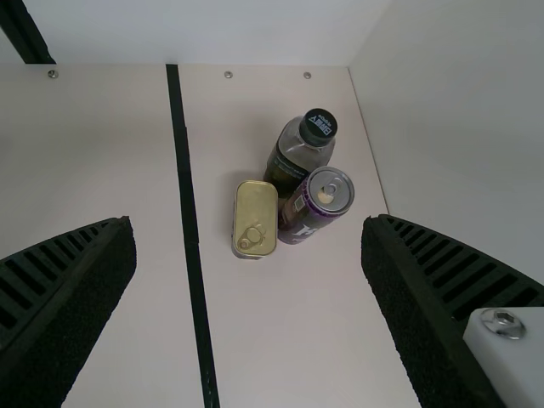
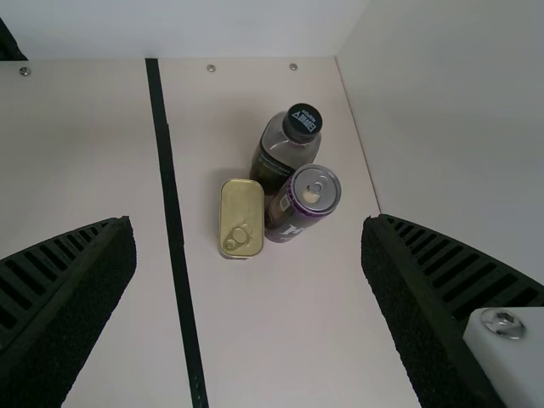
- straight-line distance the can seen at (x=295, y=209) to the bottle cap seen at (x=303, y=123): 89 mm
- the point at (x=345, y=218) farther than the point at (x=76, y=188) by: 81 mm
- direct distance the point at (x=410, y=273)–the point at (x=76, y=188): 452 mm
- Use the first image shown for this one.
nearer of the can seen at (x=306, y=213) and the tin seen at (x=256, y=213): the can
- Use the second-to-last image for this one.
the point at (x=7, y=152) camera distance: 433 mm
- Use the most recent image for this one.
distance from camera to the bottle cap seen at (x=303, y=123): 345 mm
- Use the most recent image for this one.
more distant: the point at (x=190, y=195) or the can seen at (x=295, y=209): the point at (x=190, y=195)
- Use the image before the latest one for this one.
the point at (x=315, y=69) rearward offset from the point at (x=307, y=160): 209 mm
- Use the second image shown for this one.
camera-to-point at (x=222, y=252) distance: 410 mm
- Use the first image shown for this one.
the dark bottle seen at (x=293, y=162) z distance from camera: 395 mm
